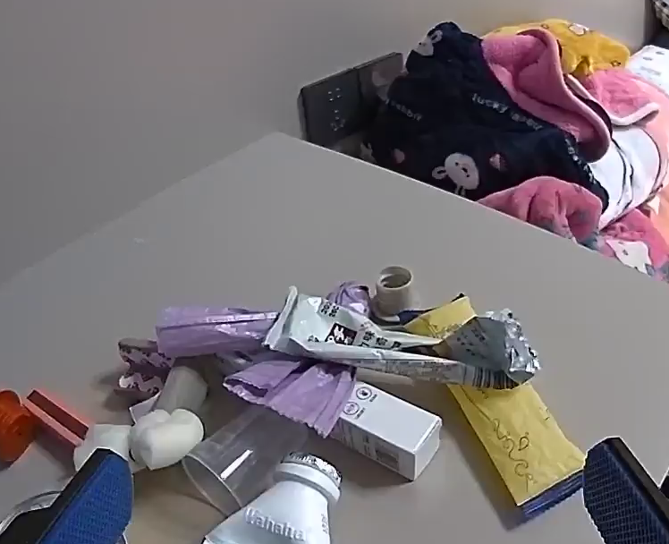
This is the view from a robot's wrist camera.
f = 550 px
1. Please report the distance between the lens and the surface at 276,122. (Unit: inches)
23.9 inches
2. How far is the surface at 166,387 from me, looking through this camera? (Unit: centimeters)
29.0 centimeters
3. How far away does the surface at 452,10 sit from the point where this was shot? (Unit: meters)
0.739 meters
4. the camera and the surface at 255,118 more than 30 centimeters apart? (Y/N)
Y
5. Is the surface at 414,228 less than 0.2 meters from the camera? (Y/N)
N
